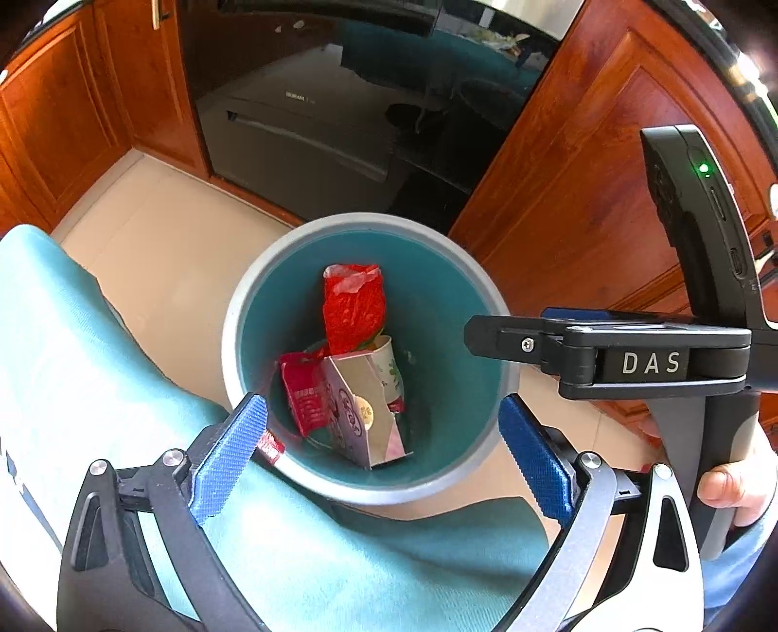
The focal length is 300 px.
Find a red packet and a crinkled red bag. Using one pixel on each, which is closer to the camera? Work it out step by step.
Red packet: pixel (304, 396), depth ≈ 36.0 cm
Crinkled red bag: pixel (353, 311), depth ≈ 30.1 cm
Compare the depths: 30.1 < 36.0
Closer: crinkled red bag
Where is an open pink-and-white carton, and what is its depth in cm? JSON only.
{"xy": [362, 413], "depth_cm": 24.0}
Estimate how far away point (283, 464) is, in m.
0.164
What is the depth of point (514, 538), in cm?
18.4
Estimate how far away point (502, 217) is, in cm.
36.8
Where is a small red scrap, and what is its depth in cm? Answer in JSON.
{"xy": [270, 447], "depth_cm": 16.7}
